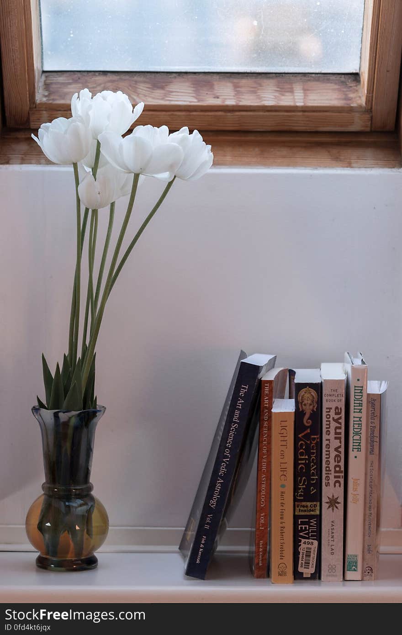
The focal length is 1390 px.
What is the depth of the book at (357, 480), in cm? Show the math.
Endpoints: (357, 356), (355, 580)
Real size ≈ 24.0 cm
Apparent size = √((357 − 355)² + (580 − 356)²) = 224 px
Distance = focal length × real size ÷ apparent size = 1390 × 24.0 ÷ 224 = 148.9 cm
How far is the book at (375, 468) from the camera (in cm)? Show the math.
Endpoints: (377, 380), (368, 581)
Real size ≈ 21.5 cm
Apparent size = √((377 − 368)² + (581 − 380)²) = 201 px
Distance = focal length × real size ÷ apparent size = 1390 × 21.5 ÷ 201 = 148.7 cm
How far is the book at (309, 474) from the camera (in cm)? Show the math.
Endpoints: (308, 369), (306, 579)
Real size ≈ 22.5 cm
Apparent size = √((308 − 306)² + (579 − 369)²) = 210 px
Distance = focal length × real size ÷ apparent size = 1390 × 22.5 ÷ 210 = 148.9 cm
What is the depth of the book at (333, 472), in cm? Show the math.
Endpoints: (333, 362), (333, 582)
Real size ≈ 23.5 cm
Apparent size = 582 − 362 = 220 px
Distance = focal length × real size ÷ apparent size = 1390 × 23.5 ÷ 220 = 148.5 cm
